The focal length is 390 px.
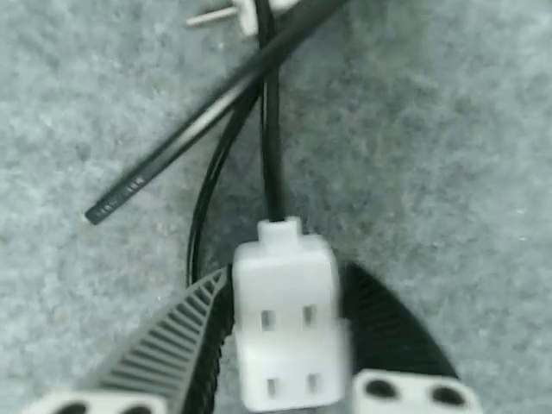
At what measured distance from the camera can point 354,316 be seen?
100 millimetres

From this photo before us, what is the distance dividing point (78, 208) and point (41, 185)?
0.01m

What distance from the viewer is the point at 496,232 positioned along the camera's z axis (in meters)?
0.13

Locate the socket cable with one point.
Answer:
(272, 146)

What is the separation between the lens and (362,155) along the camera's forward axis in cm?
12.0

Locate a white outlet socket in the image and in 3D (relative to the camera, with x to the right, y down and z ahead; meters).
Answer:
(290, 345), at (0.004, 0.038, 0.109)

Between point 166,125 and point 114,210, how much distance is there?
1.16 inches

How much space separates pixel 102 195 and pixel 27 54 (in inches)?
1.69

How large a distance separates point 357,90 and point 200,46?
0.153 ft

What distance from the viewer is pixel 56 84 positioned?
109 mm

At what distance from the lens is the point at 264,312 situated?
4.20 inches

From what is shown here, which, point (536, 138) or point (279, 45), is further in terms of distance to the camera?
point (536, 138)

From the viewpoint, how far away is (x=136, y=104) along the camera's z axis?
0.366 feet

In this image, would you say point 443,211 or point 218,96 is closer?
point 218,96

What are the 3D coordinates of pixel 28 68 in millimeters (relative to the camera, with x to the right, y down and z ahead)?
(-68, -39, 108)

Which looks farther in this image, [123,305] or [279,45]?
[123,305]

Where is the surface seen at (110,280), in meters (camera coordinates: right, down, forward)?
(-0.052, 0.023, 0.125)

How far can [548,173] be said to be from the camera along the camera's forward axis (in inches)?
4.95

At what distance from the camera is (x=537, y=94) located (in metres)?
0.12
